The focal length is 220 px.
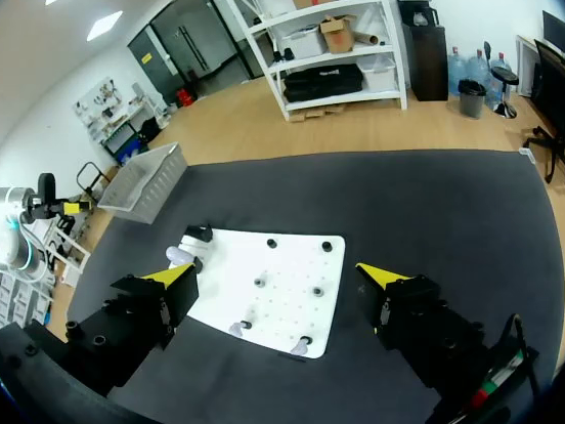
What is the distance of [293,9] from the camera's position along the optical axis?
46.72 inches

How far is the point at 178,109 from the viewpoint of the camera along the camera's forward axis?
4161 mm

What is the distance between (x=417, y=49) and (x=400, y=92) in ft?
1.41

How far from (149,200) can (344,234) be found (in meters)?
0.46

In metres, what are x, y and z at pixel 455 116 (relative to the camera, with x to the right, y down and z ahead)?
(1.451, -0.754, 1.236)

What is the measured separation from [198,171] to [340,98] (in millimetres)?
1624

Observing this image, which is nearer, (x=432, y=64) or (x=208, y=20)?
(x=432, y=64)

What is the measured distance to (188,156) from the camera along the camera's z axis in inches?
92.83

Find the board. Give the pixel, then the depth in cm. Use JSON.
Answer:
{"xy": [277, 311], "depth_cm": 25.1}

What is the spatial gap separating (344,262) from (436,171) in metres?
0.21

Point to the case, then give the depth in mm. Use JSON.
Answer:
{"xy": [179, 256], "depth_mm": 303}

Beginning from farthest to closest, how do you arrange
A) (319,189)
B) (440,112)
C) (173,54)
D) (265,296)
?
(173,54) > (440,112) > (319,189) > (265,296)

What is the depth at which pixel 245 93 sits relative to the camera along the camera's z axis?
298.3cm

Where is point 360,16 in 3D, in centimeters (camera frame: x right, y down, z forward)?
(67.1, -162.8, 117.7)

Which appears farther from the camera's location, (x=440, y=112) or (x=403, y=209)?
(x=440, y=112)

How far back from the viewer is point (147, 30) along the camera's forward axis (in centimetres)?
234.9

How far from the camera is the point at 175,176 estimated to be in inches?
21.65

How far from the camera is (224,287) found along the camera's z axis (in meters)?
0.30

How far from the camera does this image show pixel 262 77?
10.575ft
